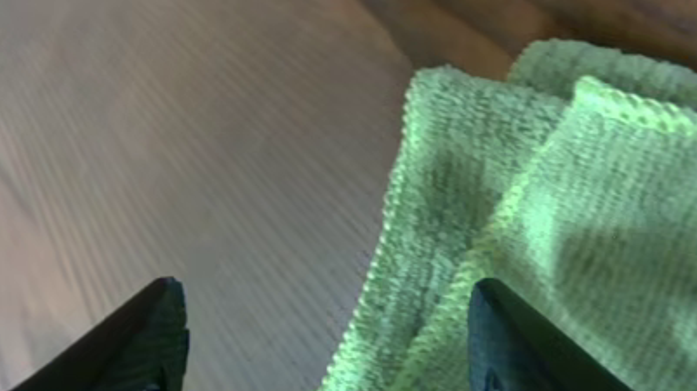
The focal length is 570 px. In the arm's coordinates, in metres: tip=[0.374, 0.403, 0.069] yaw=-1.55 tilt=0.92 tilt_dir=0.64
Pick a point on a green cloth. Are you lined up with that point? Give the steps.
Green cloth: pixel (664, 202)
Going straight down, the gripper lands at: (403, 314)
Gap right in the picture ≈ 0.049 m
Gap up in the picture ≈ 0.019 m
Picture right, in the arm's axes = (cos(yaw), sin(yaw)) = (cos(-1.55), sin(-1.55)) = (0.021, -1.000)
Picture up, in the arm's axes = (-sin(yaw), cos(yaw)) = (1.000, 0.021)
Move = gap right * picture right + gap up * picture up = 0.049 * (0.021, -1.000) + 0.019 * (1.000, 0.021) = (0.020, -0.049) m
Goal = tip + move = (0.374, 0.403) + (0.020, -0.049) = (0.394, 0.354) m
Length of the move = sqrt(0.020^2 + (-0.049)^2) = 0.053 m
Lined up (within 0.02 m)? 0.053 >= 0.02, so no
